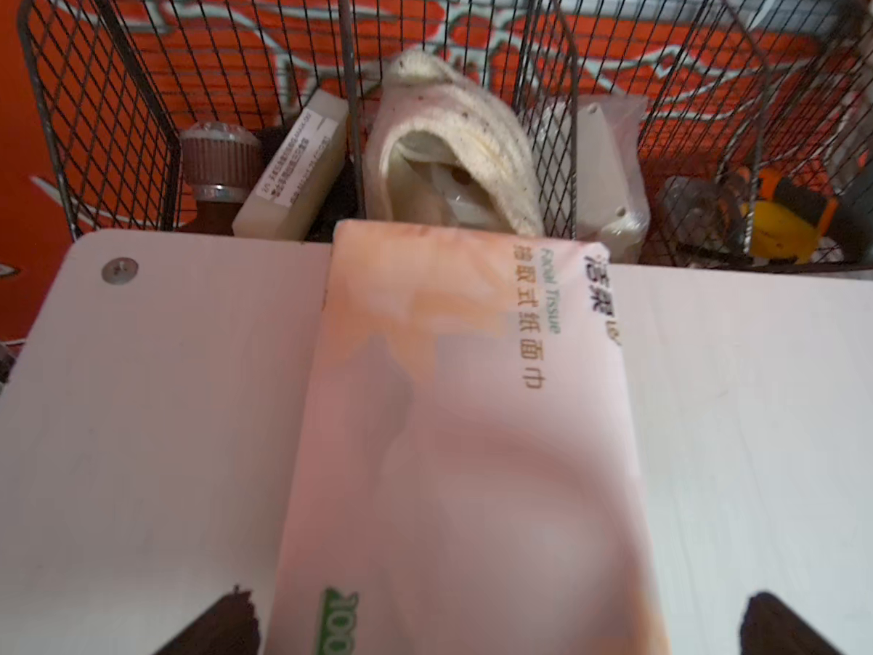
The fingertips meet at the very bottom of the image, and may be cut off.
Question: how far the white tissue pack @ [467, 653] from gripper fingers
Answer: I estimate 0.009 metres.

